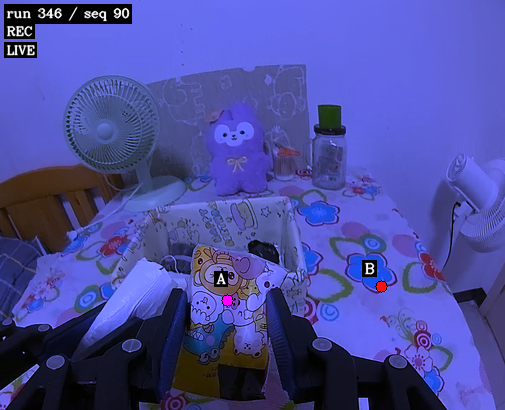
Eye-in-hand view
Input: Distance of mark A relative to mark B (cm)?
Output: ~28.0 cm
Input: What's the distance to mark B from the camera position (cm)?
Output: ~30.8 cm
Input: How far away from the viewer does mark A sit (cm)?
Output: ~11.2 cm
